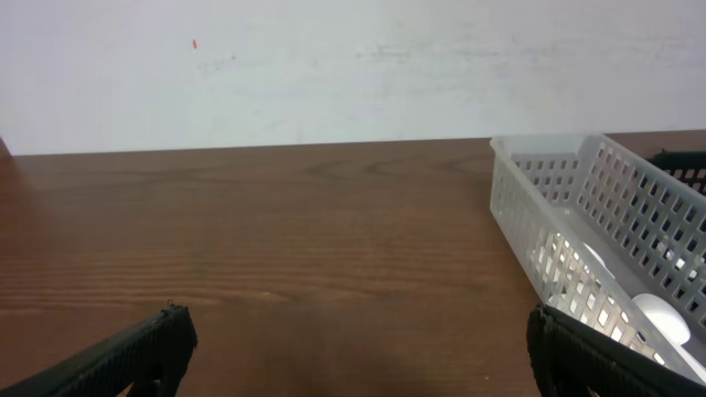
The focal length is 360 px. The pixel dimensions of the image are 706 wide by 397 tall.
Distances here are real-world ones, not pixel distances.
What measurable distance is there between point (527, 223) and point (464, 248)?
0.243ft

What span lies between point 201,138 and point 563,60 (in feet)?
1.941

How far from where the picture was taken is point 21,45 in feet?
1.661

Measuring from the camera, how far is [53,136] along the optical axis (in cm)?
58.0

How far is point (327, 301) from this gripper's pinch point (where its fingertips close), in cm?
22.9

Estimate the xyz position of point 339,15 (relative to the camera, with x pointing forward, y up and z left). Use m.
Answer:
(0.501, 0.258, 0.023)

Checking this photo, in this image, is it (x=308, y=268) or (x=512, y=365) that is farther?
(x=308, y=268)

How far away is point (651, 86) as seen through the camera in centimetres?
58.5

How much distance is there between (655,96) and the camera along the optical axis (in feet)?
1.953

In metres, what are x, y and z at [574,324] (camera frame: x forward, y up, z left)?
(0.079, -0.028, -0.048)

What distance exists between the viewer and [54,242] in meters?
0.397

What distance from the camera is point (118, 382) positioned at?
68mm

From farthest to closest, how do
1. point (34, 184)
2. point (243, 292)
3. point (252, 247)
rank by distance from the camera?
point (34, 184), point (252, 247), point (243, 292)

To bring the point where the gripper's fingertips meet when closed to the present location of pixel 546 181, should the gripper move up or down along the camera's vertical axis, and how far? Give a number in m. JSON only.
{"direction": "up", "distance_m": 0.055}

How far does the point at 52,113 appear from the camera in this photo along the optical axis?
0.560 meters

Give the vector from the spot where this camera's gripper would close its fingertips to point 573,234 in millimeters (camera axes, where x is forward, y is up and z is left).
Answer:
(155, 9, -154)

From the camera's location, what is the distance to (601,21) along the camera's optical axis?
525 mm

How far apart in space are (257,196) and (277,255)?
4.97 inches

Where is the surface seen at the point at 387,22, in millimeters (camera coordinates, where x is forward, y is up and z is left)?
(509, 252, -46)

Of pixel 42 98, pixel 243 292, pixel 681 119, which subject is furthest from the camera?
pixel 681 119

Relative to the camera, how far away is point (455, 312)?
0.303 m

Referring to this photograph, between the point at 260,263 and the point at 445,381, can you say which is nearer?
the point at 445,381

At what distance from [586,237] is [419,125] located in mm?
306

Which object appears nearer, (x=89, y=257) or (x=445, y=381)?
(x=445, y=381)

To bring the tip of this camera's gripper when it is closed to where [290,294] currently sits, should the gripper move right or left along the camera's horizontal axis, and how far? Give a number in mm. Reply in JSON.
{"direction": "left", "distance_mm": 58}

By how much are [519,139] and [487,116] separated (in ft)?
0.730

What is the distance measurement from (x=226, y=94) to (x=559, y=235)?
0.495 metres
